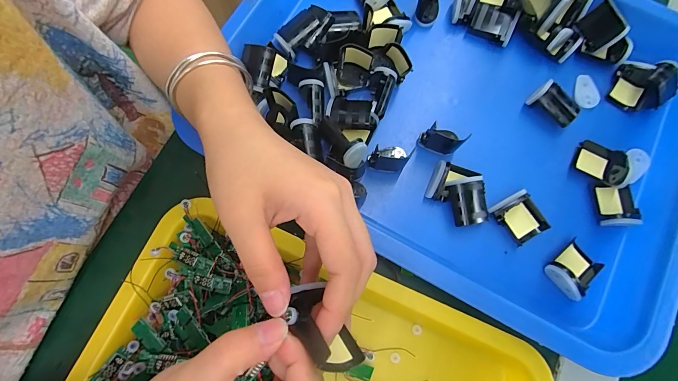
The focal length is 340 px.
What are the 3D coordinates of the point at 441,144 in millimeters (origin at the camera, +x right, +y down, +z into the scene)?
(94, -42, 310)

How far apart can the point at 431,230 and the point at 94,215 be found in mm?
280

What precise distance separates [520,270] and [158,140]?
0.373 meters

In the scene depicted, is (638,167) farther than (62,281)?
Yes

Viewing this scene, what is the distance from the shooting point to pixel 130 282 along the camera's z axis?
25.6 centimetres

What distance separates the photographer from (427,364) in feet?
0.912

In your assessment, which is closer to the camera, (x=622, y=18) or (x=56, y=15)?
(x=56, y=15)

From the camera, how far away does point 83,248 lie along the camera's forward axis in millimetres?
269

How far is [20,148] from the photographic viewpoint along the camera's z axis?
201 millimetres

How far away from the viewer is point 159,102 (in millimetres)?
306

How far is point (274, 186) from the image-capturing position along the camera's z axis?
0.166m

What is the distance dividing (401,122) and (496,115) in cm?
9.7

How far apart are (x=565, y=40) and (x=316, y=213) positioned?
0.339 metres

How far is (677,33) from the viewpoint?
0.322 metres

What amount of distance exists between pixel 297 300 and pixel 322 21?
10.36 inches

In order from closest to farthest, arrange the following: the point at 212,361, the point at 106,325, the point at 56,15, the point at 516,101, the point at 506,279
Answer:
1. the point at 212,361
2. the point at 56,15
3. the point at 106,325
4. the point at 506,279
5. the point at 516,101

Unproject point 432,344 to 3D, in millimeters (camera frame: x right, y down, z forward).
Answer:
(78, 128, 281)

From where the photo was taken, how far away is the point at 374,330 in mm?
283

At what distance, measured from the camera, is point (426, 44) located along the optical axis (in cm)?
35.4

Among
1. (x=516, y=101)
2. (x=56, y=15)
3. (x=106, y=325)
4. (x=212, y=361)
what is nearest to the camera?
(x=212, y=361)

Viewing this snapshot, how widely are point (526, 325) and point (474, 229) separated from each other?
0.087 meters

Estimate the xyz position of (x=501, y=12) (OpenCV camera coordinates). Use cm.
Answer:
(16.4, -18.0, 34.2)

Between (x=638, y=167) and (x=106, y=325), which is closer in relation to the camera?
(x=106, y=325)
